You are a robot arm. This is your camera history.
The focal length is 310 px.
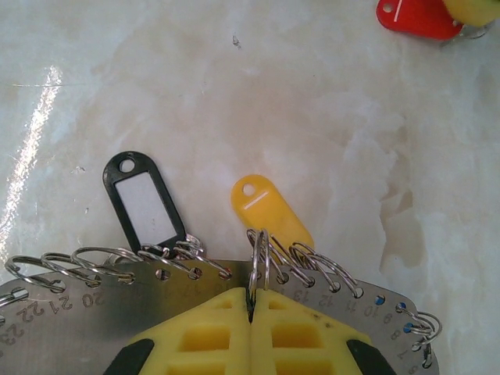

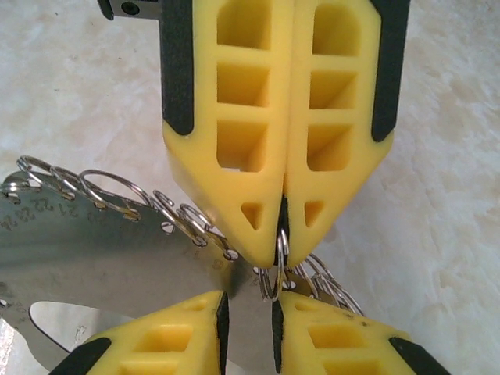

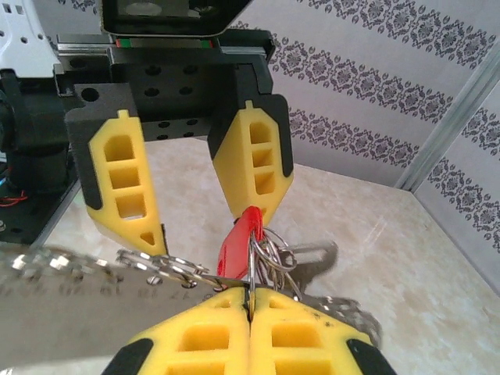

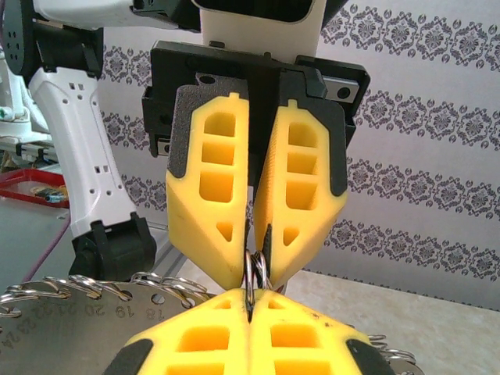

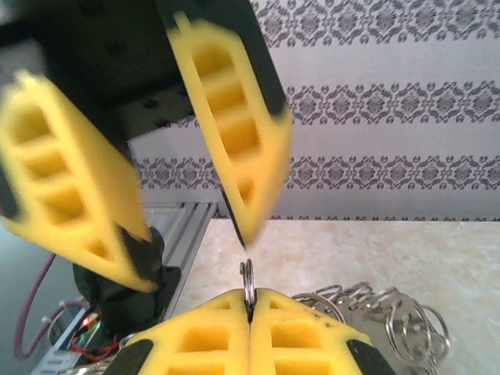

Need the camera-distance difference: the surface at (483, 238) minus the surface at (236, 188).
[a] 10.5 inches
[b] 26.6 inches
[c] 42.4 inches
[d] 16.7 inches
[d]

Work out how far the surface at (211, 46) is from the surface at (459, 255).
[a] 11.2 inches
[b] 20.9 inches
[b]

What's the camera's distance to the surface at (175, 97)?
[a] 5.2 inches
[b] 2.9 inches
[a]

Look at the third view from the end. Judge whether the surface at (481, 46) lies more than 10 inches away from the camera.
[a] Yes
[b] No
[a]

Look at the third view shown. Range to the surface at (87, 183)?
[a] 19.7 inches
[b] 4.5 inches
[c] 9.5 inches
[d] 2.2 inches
[b]

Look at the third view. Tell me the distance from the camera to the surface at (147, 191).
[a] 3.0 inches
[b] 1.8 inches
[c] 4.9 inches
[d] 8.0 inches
[c]

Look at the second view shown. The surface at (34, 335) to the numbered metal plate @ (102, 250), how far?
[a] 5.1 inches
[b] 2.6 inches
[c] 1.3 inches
[b]

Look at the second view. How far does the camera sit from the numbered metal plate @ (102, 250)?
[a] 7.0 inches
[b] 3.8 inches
[b]

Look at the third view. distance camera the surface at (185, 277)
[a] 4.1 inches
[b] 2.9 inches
[a]

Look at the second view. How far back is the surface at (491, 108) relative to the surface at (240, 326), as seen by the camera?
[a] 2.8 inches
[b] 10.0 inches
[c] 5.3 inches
[b]

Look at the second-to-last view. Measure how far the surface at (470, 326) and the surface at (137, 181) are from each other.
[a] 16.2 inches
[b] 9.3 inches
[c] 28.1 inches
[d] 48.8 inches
[c]

